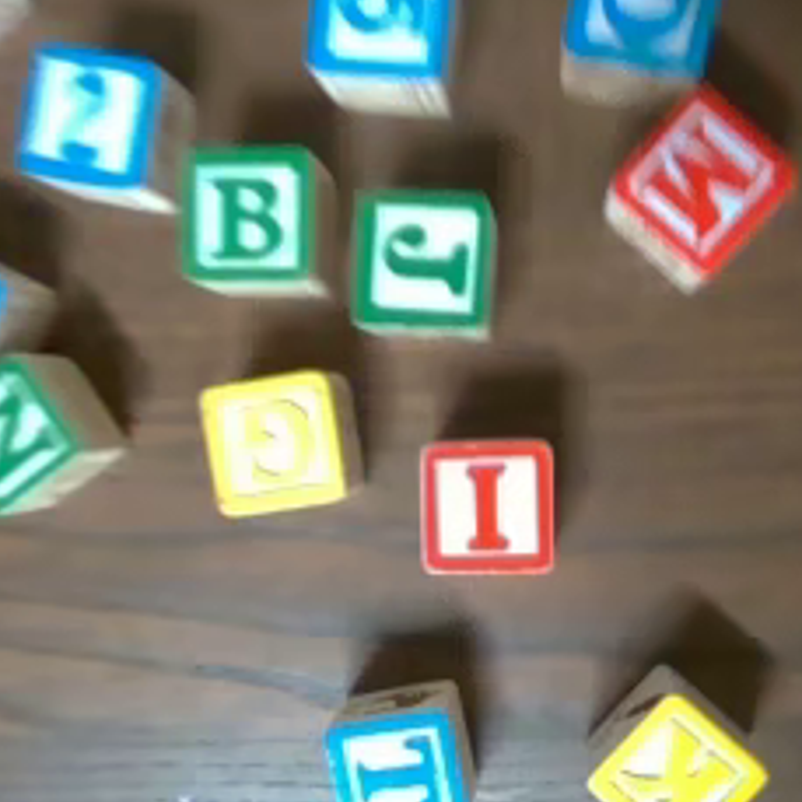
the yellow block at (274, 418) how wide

Close to 3.3cm.

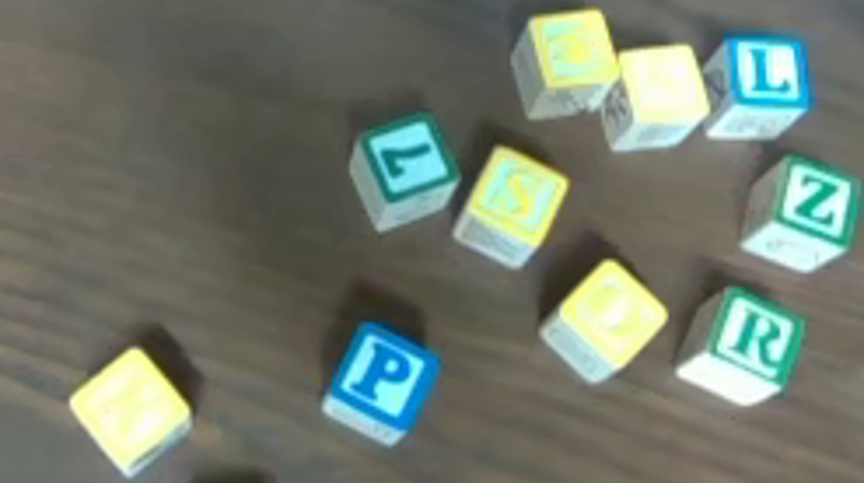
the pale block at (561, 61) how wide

Close to 3.8cm.

